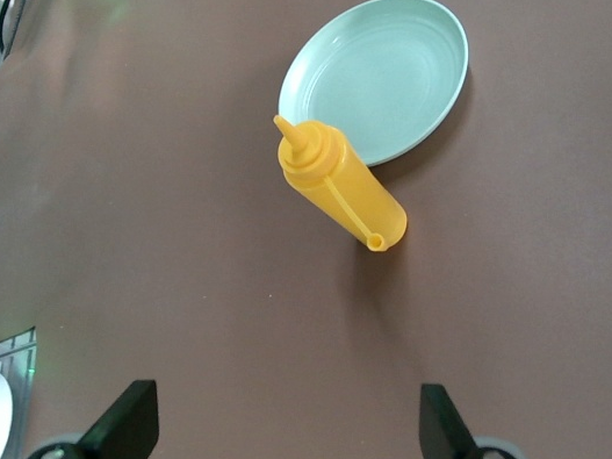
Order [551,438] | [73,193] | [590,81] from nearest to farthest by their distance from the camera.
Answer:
[551,438] < [590,81] < [73,193]

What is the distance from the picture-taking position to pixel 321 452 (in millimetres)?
355

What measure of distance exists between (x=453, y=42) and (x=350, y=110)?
4.58 inches

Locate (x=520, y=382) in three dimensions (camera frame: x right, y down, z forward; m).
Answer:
(0.149, 0.106, 0.304)

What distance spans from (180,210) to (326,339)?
0.25m

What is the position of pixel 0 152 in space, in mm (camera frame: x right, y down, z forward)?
(-556, -140, 832)

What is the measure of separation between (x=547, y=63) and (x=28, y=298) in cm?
68.4

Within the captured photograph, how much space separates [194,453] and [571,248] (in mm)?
365

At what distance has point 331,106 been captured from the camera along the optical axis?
1.554 feet

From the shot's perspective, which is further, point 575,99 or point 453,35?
point 453,35

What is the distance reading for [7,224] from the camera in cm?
72.7

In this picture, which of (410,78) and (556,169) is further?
(410,78)

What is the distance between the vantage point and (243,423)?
0.40m

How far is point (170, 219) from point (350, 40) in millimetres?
291

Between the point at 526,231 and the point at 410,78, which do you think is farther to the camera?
the point at 410,78

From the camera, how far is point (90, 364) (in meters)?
0.52

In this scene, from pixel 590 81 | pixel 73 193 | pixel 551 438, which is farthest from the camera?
pixel 73 193

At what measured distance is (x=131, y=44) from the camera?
740mm

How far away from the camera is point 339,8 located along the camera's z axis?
1.737 feet

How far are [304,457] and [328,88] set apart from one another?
1.176 feet

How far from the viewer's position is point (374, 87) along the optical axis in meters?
0.46

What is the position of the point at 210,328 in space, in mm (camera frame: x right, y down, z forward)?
(-95, 99, 454)

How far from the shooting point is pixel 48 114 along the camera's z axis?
2.610 ft
